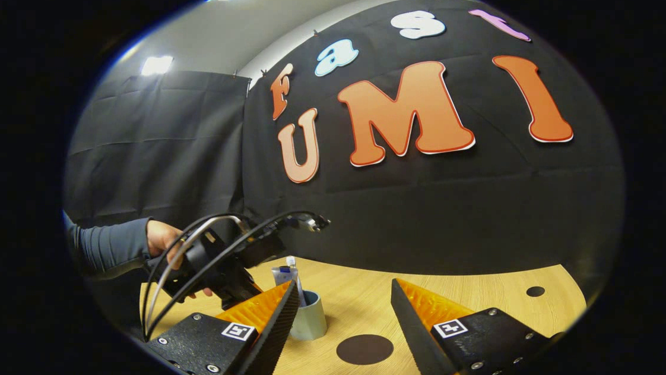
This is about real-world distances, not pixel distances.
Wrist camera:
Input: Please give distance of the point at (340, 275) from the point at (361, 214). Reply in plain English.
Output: The straight-line distance between the point at (340, 275) and the point at (361, 214) is 23.8 cm.
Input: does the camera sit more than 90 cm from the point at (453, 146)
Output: no
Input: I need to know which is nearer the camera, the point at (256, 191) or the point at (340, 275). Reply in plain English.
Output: Between the point at (340, 275) and the point at (256, 191), the nearer to the camera turns out to be the point at (340, 275).
